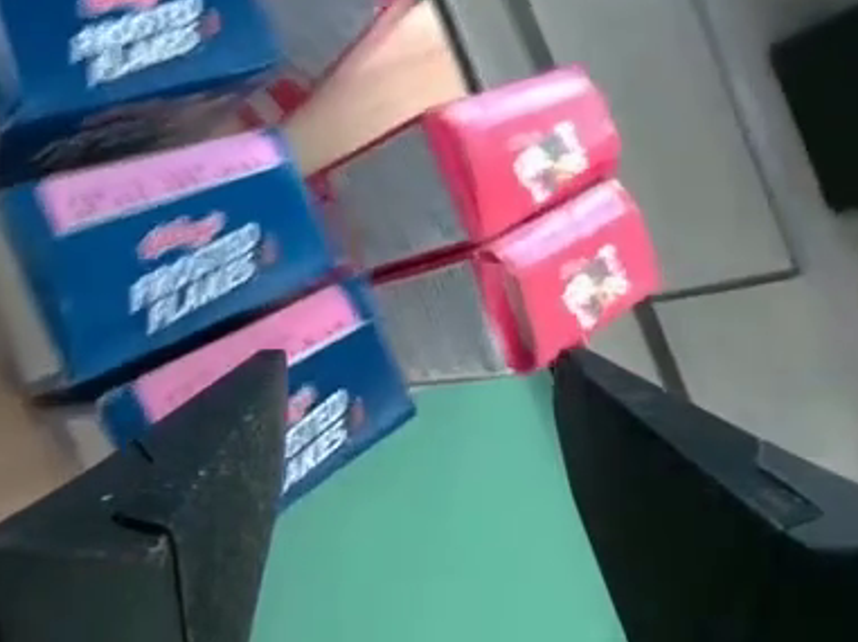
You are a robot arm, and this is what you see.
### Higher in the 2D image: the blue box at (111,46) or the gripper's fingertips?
the blue box at (111,46)

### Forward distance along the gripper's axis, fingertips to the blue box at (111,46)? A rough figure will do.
7 centimetres

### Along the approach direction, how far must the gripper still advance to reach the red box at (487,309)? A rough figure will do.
10 centimetres

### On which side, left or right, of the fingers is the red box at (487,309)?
right

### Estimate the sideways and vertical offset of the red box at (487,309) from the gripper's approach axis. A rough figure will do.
right 2 centimetres; down 3 centimetres

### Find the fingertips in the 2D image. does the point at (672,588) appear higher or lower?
lower

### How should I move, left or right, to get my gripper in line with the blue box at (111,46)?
left

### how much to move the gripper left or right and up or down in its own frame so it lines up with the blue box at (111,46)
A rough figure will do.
left 7 centimetres; up 4 centimetres

